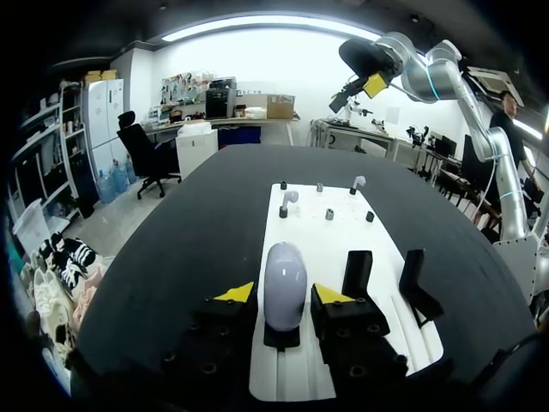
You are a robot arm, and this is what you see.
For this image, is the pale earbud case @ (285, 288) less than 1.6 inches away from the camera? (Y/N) N
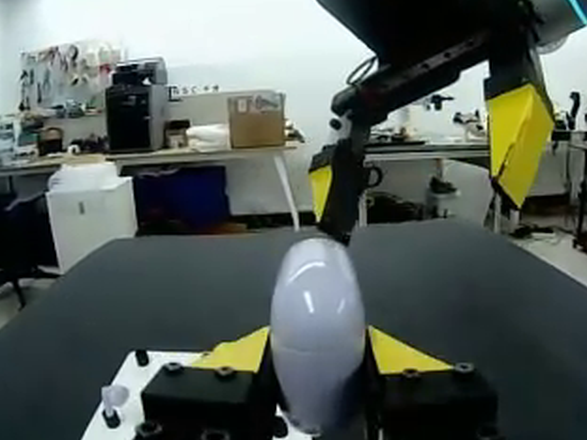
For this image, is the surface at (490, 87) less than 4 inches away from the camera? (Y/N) N
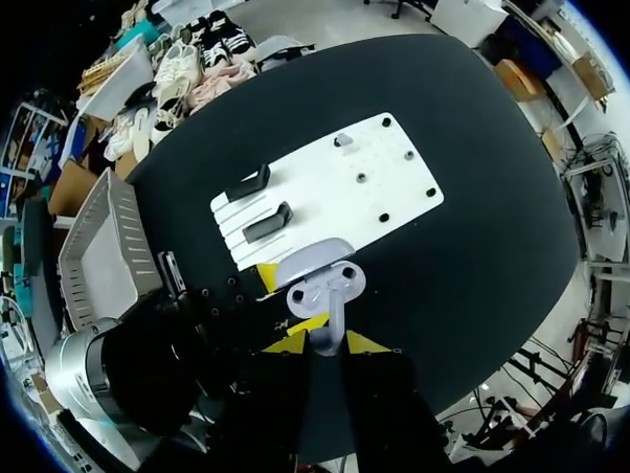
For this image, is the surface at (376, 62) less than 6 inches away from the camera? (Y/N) N
